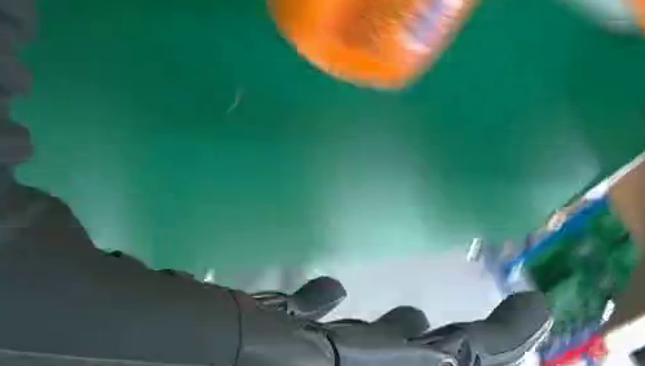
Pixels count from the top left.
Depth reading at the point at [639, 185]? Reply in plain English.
It's roughly 76.0 cm from the lens.

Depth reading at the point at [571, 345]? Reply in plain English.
It's roughly 273.1 cm from the lens.

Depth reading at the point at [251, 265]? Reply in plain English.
It's roughly 57.7 cm from the lens.

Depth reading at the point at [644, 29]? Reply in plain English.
It's roughly 44.2 cm from the lens.

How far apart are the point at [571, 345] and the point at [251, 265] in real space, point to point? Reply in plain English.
~266.0 cm

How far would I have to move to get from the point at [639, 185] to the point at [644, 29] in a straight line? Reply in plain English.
Roughly 39.5 cm.

